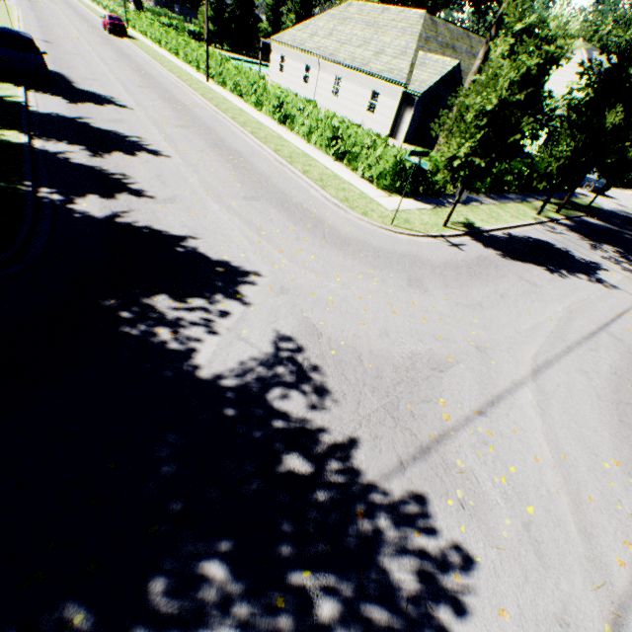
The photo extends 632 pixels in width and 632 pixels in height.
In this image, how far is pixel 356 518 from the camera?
406 cm

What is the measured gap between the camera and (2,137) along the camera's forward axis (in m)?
9.88

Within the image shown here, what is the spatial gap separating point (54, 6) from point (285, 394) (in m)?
70.9

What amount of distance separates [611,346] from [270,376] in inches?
370

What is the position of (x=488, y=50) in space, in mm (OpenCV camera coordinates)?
(8299, -12769, 15219)

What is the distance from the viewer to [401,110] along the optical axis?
23359 mm

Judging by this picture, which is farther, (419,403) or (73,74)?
(73,74)

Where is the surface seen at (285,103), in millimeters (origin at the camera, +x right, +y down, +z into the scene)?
(-1738, -12280, 18234)

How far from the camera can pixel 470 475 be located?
4855 millimetres

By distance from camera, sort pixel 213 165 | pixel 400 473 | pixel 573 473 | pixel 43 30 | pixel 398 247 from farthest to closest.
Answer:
1. pixel 43 30
2. pixel 213 165
3. pixel 398 247
4. pixel 573 473
5. pixel 400 473

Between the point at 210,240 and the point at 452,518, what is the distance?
7.66 meters

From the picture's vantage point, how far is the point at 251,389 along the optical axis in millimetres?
5148

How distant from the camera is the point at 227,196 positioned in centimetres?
1046

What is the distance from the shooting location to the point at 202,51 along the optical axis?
2638 centimetres

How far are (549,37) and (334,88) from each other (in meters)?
23.8

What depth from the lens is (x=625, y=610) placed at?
394cm

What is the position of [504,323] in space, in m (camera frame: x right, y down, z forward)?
(4.92, 0.19, 8.26)

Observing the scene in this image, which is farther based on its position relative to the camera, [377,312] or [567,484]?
[377,312]

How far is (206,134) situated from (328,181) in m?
6.59

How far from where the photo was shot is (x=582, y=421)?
6219 mm

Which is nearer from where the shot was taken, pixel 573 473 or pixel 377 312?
pixel 573 473

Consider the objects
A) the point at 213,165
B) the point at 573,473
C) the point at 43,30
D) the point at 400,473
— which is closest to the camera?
the point at 400,473

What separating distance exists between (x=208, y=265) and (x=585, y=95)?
1790 cm
